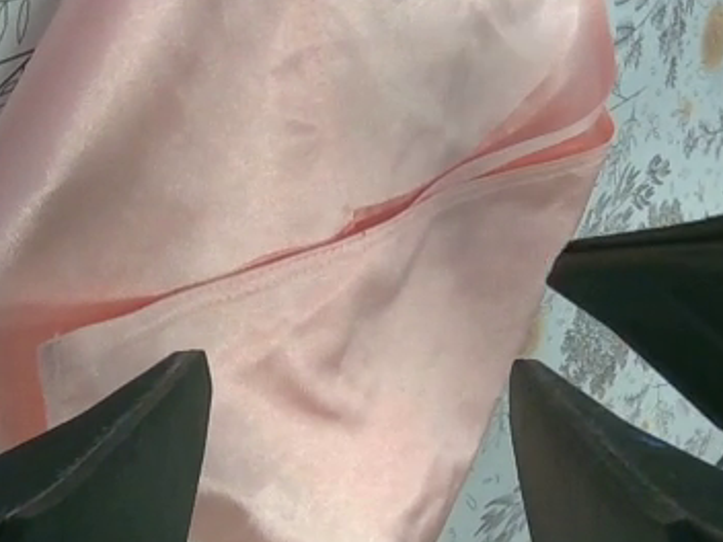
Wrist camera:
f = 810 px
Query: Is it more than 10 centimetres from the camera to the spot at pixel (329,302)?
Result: yes
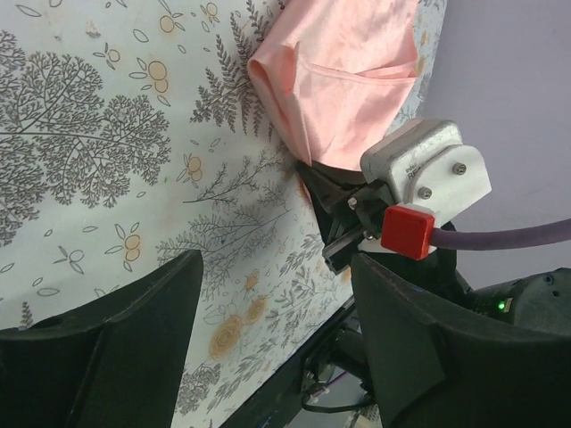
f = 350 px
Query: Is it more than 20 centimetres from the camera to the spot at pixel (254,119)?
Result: yes
